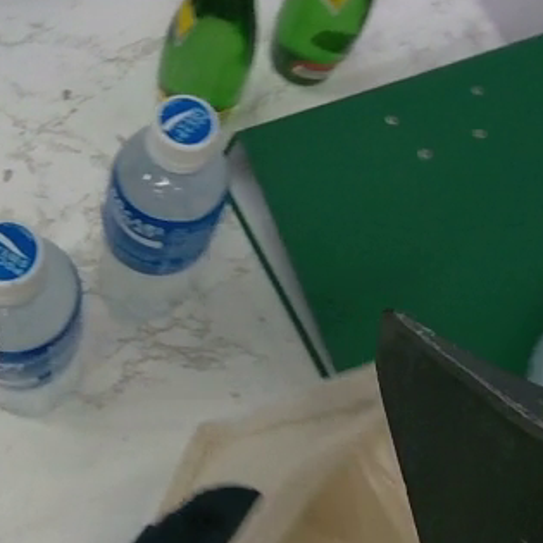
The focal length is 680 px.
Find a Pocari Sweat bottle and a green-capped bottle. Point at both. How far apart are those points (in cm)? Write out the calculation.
Pocari Sweat bottle: pixel (168, 187), depth ~ 31.9 cm
Green-capped bottle: pixel (324, 11), depth ~ 50.0 cm
Offset in the image plane ~ 18.2 cm
Depth offset = 50.0 - 31.9 = 18.1 cm
Straight-line distance = sqrt(offset in the image plane**2 + depth offset**2) = sqrt(18.2**2 + 18.1**2) = 25.7 cm
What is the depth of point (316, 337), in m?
0.491
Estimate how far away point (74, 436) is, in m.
0.437
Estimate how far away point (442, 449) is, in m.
0.112
